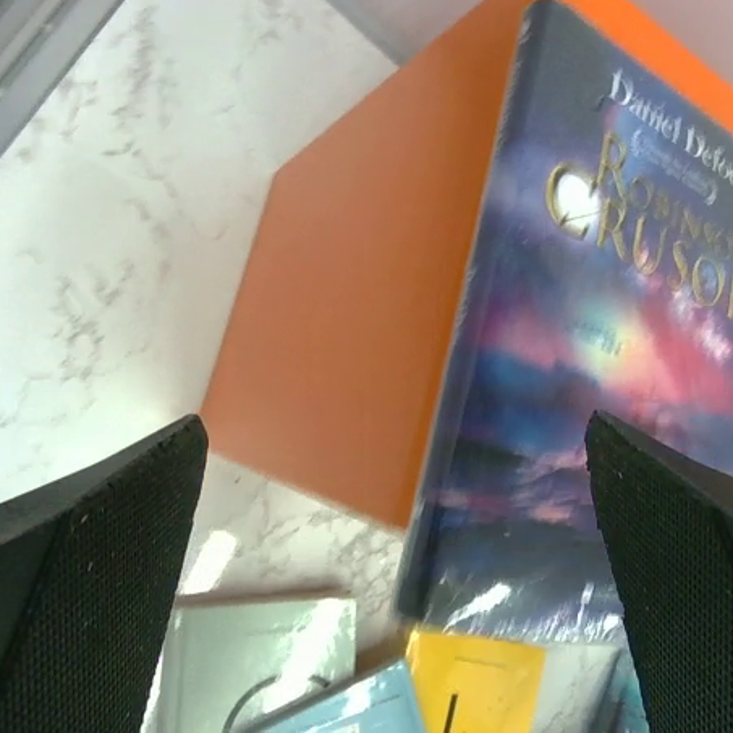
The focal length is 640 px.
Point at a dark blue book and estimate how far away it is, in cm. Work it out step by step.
Location: (618, 262)
Opposite edges: (543, 640), (666, 84)
Span in pixels = √((666 - 543)² + (640 - 84)²) = 569 px
Actual span ≈ 21.8 cm
Distance = focal length · actual span / span in pixels = 640 · 21.8 / 569 = 24.5 cm
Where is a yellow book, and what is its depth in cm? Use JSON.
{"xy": [478, 685], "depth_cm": 58.2}
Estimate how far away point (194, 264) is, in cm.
51.8
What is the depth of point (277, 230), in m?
0.482
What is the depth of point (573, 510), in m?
0.217
